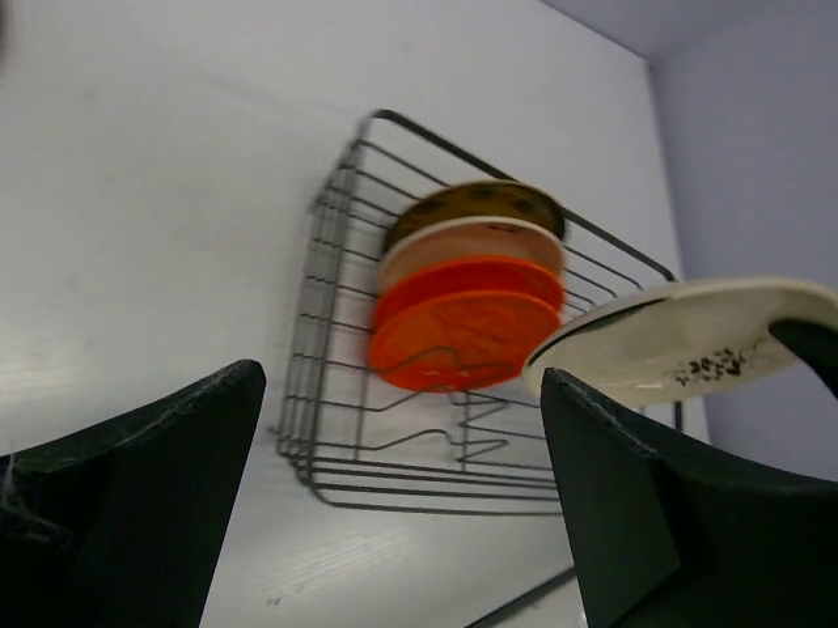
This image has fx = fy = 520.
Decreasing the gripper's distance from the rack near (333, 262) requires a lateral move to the left.
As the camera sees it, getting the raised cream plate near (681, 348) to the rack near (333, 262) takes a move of 21.2 cm to the left, 6.2 cm up and 14.3 cm forward.
